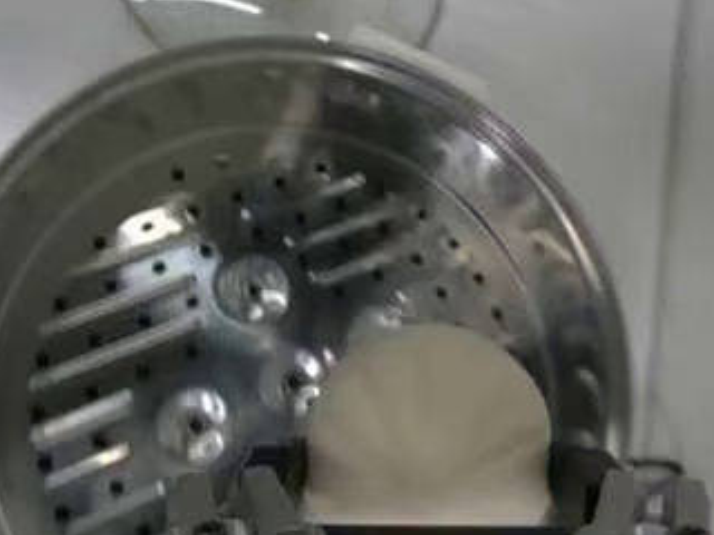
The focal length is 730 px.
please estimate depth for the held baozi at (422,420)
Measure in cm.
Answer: 21.7 cm.
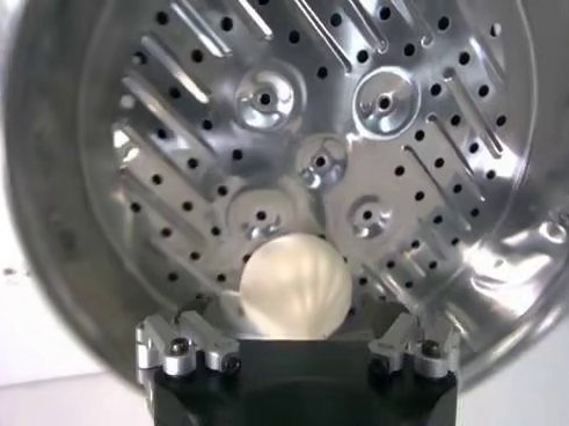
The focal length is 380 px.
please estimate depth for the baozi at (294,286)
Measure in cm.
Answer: 23.8 cm.
